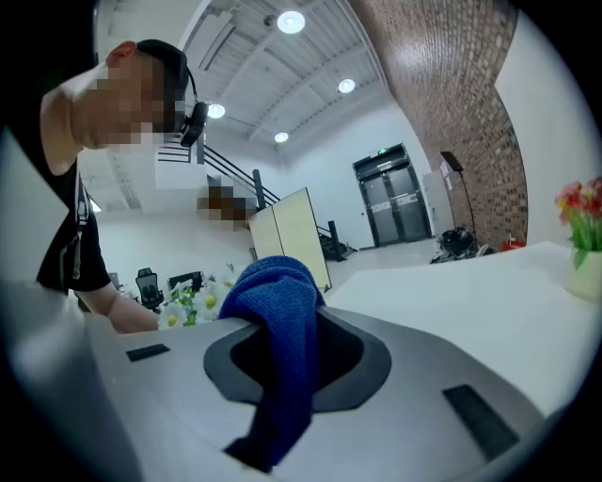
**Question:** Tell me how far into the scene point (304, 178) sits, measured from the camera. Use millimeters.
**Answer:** It's about 6110 mm away.

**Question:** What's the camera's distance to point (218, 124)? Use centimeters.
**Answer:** Somewhere near 431.5 cm.

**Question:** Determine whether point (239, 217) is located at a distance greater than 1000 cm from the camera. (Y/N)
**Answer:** N

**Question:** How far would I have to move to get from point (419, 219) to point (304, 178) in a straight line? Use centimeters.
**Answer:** Roughly 483.0 cm.

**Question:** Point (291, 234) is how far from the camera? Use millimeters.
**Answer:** Point (291, 234) sits about 2831 mm away.

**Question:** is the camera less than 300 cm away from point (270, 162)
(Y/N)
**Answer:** N

